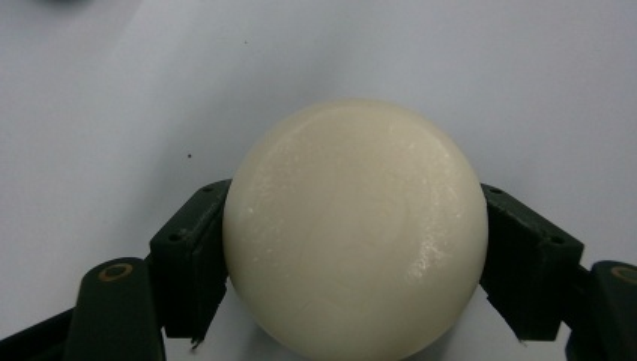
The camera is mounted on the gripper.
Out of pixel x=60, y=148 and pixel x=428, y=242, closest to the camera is pixel x=428, y=242.
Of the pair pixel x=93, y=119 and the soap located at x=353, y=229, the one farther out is pixel x=93, y=119.
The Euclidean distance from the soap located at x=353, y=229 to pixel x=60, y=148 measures 0.119 m.
